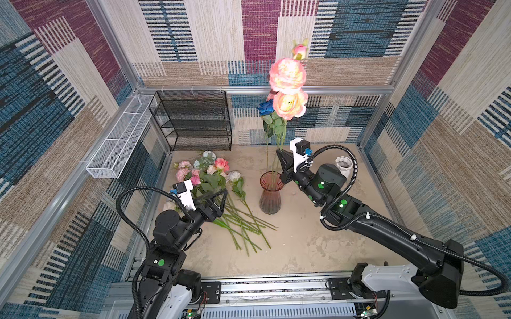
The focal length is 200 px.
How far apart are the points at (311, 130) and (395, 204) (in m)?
0.583
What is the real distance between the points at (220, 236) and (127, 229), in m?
0.395
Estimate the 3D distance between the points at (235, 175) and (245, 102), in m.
0.384
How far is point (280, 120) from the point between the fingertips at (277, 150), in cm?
16.2
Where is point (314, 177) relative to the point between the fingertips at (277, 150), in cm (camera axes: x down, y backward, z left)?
7.8, 13.8, -8.0
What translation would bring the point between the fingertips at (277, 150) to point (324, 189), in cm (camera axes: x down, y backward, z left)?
10.9, 14.9, -10.1
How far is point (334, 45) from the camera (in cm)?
84.6
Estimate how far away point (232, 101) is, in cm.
104.5
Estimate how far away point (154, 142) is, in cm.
113.0
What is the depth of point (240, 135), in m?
1.223
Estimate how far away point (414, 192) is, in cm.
86.9
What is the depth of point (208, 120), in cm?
113.1
